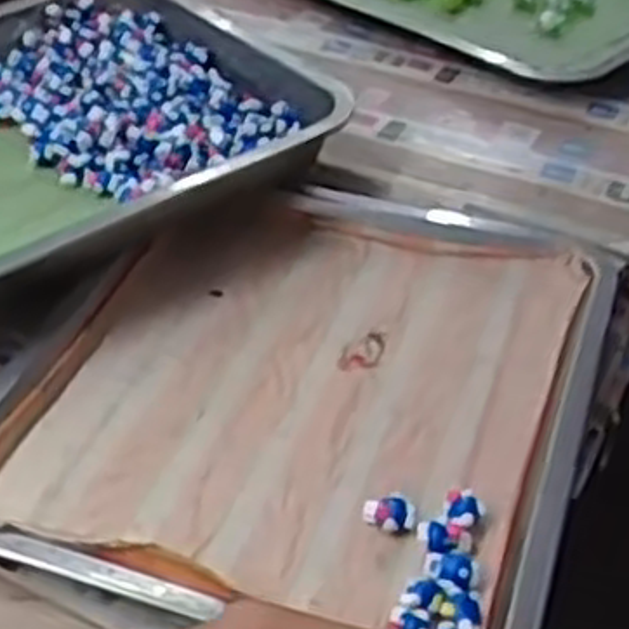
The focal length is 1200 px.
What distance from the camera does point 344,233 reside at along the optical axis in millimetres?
673

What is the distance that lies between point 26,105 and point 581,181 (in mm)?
327

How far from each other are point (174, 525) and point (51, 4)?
388 mm

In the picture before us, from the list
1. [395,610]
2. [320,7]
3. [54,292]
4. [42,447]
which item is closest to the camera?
[395,610]

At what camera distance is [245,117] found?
68.7 centimetres

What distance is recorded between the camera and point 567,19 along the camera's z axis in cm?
83.2

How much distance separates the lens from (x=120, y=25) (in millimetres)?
746

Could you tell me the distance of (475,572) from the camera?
49.0 cm

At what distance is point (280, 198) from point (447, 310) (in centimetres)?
11.6

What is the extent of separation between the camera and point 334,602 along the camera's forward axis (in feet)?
1.609

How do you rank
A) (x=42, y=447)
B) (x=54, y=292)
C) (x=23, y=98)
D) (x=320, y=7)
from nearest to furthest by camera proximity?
(x=42, y=447) → (x=54, y=292) → (x=23, y=98) → (x=320, y=7)

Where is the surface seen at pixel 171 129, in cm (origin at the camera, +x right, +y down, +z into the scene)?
(-8.1, -10.5, 67.3)

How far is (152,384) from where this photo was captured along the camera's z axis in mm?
579

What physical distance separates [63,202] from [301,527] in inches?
9.93

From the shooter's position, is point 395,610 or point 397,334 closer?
point 395,610

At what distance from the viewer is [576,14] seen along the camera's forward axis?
83.8cm

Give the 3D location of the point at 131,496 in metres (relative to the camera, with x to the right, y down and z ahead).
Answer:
(-0.080, 0.079, 0.524)

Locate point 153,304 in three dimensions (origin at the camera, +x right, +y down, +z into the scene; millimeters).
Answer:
(-84, -5, 621)

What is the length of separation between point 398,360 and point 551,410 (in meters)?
0.078

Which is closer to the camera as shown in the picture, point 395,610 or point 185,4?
point 395,610

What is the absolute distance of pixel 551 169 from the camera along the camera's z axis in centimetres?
70.5

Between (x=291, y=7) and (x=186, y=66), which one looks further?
(x=291, y=7)

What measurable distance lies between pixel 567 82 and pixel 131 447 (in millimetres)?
383
